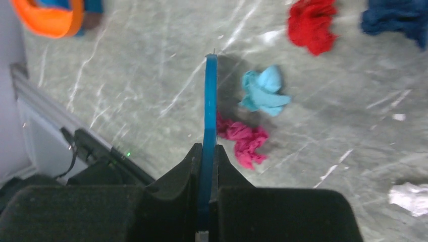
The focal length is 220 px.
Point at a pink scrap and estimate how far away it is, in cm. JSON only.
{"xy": [246, 144], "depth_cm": 22.3}
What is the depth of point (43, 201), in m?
0.033
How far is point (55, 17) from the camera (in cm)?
26.2
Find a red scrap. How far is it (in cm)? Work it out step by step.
Pixel: (312, 25)
Edges: (286, 28), (329, 28)
Size in the image = 329 − 286 = 43 px
Physical size ≈ 2.9 cm
Depth = focal length × physical size ÷ size in the image = 220 × 2.9 ÷ 43 = 14.8 cm
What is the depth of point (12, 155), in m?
0.526
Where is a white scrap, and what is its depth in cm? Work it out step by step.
Pixel: (409, 196)
Edges: (408, 182), (408, 210)
Size in the image = 210 − 182 = 28 px
Physical size ≈ 2.3 cm
Depth = focal length × physical size ÷ size in the image = 220 × 2.3 ÷ 28 = 18.1 cm
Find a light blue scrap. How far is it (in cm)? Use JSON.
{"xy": [265, 93], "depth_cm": 19.1}
